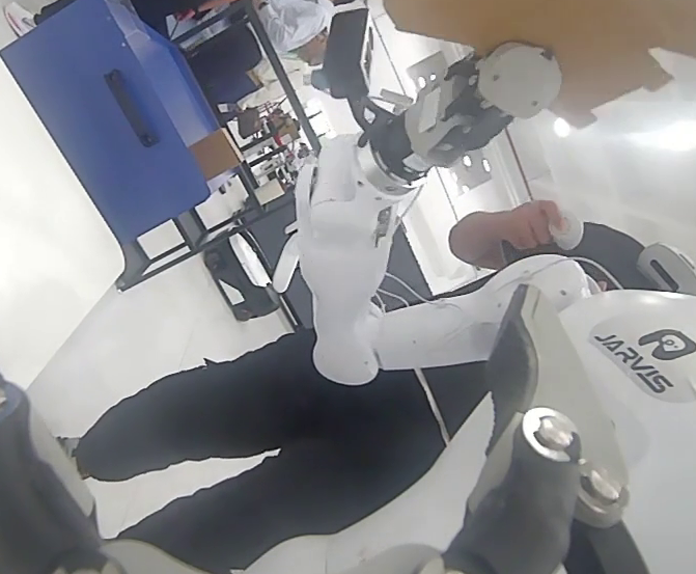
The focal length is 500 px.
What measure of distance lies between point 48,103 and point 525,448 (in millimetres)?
967

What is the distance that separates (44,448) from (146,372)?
216.2 centimetres

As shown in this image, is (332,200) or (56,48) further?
(56,48)

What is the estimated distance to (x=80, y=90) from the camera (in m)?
0.795

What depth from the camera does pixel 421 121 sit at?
0.415 m

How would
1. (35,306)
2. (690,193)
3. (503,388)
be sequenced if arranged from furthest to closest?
1. (690,193)
2. (35,306)
3. (503,388)

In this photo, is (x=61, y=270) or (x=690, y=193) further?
(x=690, y=193)

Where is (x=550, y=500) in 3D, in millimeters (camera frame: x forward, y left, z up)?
(77, -29, -31)

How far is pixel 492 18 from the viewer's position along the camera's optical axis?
0.999 ft

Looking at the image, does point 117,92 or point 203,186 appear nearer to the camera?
point 117,92

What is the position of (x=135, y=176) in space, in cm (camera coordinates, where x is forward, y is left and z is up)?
(85.7, 38.7, 20.1)

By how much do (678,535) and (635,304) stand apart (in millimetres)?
191

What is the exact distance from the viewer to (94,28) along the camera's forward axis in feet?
2.534

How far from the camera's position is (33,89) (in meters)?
0.785

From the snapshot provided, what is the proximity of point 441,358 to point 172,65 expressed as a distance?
1.018 meters

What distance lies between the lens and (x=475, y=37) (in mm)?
319

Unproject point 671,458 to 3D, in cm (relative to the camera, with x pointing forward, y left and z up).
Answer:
(33.2, -19.9, -10.6)

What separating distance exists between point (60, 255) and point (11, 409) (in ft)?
1.974

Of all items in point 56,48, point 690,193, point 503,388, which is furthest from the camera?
point 690,193

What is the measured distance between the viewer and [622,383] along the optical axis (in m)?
0.375

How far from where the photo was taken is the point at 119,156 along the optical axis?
0.840 m

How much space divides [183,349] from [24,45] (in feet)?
6.299

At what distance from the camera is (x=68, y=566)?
0.060m
